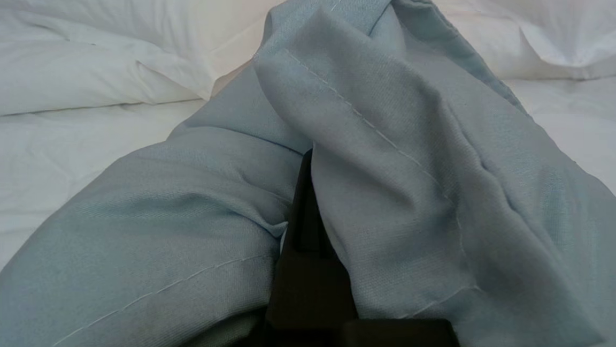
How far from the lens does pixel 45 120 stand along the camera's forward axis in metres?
0.675

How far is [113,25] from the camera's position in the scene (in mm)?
710

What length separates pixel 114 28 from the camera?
711 millimetres

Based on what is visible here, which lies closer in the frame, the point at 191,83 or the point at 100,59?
the point at 191,83

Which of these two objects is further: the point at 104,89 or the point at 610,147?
the point at 104,89

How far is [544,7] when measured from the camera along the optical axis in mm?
686

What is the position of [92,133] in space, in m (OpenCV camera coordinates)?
(-0.404, -0.076, 0.642)

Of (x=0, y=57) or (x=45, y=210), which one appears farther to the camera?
(x=0, y=57)

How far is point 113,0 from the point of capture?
70.1 cm

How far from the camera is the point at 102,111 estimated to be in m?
0.691

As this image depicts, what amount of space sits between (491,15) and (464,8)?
0.262 ft

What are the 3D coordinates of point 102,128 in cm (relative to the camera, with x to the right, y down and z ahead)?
(-38.9, -8.5, 65.0)

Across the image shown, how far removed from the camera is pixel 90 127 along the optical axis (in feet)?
2.153

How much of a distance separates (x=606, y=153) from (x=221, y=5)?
708 millimetres

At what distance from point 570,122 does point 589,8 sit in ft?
0.696

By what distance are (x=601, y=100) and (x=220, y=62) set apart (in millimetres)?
738

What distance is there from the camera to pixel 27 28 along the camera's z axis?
2.587 ft

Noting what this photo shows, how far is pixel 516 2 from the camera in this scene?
2.471ft

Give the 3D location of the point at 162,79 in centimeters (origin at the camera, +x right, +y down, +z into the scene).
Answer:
(-28.5, -18.4, 67.3)

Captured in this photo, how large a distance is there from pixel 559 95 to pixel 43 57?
105.5 cm

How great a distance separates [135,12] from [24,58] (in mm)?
248
